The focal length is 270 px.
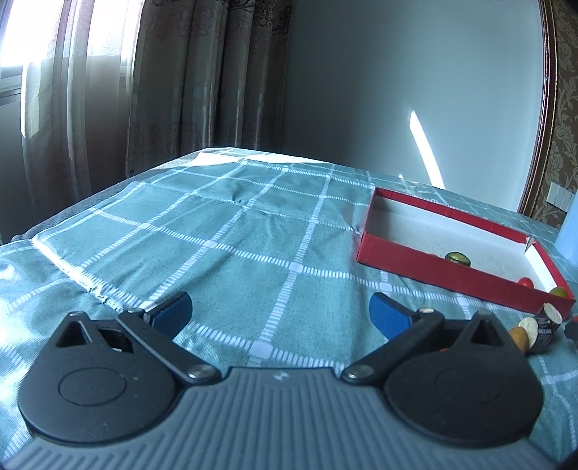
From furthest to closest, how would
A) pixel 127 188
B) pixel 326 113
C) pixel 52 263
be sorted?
pixel 326 113 > pixel 127 188 > pixel 52 263

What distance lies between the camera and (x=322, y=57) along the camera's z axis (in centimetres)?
108.2

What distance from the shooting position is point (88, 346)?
0.193 feet

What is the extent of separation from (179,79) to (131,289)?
2.573 feet

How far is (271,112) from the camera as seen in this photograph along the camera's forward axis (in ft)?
4.11

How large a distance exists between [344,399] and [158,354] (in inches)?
2.04

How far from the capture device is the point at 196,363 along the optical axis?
0.06m

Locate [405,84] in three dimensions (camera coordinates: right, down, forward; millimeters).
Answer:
(540, -623, 954)

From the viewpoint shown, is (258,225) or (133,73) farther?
(133,73)

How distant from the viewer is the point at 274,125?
4.234 feet

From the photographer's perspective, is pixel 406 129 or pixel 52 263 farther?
pixel 406 129

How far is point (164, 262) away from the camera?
22.7cm

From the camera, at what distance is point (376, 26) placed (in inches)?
35.59

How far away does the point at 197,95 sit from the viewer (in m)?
0.77

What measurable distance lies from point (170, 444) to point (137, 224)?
292 mm

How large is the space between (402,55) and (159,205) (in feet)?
3.79

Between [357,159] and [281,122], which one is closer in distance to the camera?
[357,159]

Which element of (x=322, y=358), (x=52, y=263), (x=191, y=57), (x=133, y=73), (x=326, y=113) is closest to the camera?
(x=322, y=358)

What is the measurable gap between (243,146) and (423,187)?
848mm

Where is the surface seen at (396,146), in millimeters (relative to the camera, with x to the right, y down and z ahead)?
(512, -366, 1083)

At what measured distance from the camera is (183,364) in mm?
62

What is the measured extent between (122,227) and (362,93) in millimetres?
1142

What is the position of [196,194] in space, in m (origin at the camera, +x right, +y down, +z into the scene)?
(-0.124, -0.051, 0.380)
